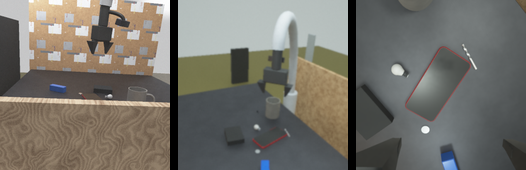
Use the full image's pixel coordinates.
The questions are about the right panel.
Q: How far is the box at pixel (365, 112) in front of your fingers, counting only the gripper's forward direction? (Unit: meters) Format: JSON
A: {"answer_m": 0.195}
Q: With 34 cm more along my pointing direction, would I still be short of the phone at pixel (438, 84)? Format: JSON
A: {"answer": false}
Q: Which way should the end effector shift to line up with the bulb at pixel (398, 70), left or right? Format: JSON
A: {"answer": "left"}
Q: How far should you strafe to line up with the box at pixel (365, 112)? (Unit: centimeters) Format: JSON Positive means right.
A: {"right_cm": -15.3}
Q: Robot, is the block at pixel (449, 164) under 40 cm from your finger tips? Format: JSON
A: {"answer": true}
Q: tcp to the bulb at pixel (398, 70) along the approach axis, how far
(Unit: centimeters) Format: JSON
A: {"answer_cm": 19.5}
